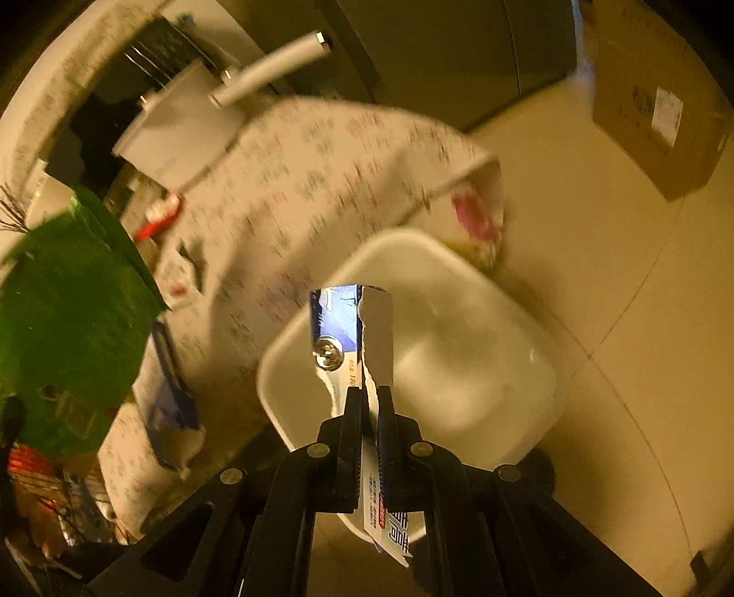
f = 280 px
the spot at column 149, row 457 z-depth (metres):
0.25
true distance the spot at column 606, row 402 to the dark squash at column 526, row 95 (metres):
not found
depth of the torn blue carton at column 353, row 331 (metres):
0.12
